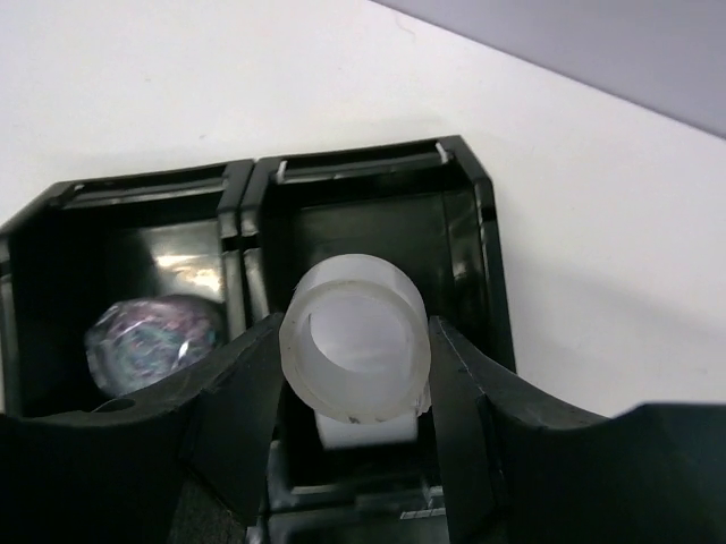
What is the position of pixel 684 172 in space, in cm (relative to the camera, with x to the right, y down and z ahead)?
(20.2, -6.2, 28.6)

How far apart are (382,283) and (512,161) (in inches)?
7.41

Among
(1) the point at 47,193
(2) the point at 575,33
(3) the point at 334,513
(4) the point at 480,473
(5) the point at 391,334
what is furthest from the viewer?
(2) the point at 575,33

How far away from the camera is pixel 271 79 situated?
0.954 feet

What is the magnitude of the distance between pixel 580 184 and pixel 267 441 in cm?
25.5

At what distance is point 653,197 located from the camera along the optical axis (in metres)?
0.28

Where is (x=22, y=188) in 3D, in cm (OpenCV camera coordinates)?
(-22.8, -5.2, 28.6)

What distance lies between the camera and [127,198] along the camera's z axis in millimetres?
242

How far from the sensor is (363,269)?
0.14 meters

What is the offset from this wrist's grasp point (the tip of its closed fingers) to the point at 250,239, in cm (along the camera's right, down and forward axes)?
(-5.1, -3.3, 5.7)

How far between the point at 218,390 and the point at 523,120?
0.883 ft

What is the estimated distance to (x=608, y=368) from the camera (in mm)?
278

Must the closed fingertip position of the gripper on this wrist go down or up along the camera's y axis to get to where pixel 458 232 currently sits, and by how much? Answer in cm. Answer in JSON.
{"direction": "up", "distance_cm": 3.9}

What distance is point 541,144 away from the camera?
288mm

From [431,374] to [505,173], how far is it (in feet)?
0.65

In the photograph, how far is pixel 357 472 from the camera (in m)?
0.21

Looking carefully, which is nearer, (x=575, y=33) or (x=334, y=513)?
(x=334, y=513)

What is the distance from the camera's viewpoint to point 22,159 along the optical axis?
288mm

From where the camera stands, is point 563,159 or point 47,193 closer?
point 47,193

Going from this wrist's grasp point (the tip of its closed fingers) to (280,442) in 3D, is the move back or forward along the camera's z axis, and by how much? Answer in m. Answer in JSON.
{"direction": "forward", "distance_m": 0.053}

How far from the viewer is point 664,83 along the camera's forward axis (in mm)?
284

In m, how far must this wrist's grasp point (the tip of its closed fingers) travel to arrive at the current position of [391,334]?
0.01

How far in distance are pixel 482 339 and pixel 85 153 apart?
0.27 m

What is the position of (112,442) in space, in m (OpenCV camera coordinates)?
(-0.028, 0.019, 0.048)

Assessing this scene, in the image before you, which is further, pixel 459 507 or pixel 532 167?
pixel 532 167

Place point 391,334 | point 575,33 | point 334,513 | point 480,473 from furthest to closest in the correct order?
point 575,33 > point 334,513 > point 391,334 > point 480,473

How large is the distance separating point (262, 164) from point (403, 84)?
0.11 m
